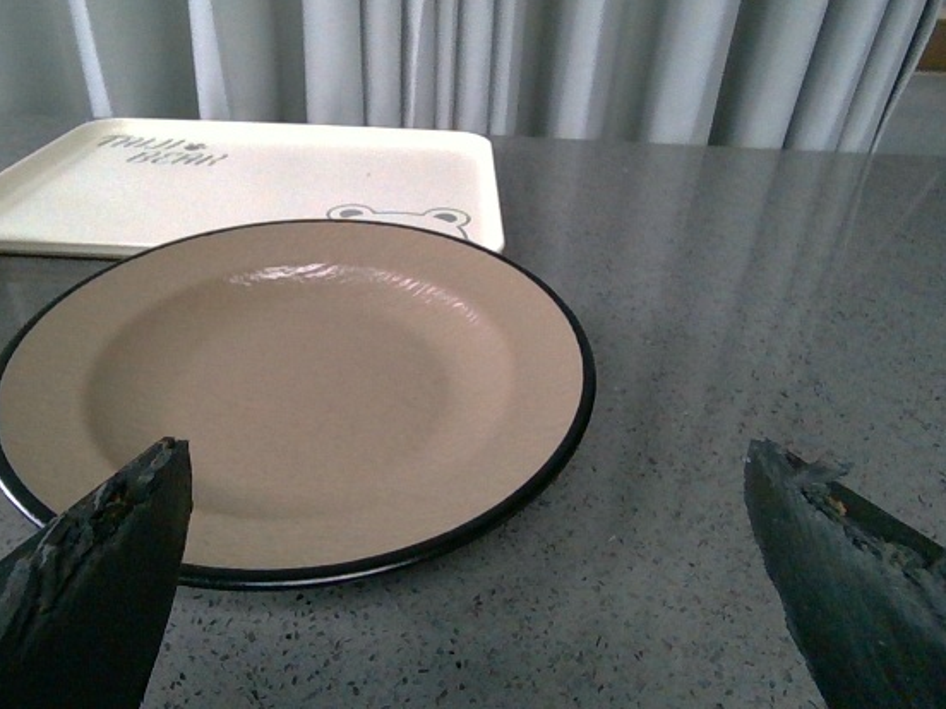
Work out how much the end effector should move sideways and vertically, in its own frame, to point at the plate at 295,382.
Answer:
0.054 m to the left, 0.111 m down.
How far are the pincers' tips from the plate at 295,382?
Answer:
0.208 m.
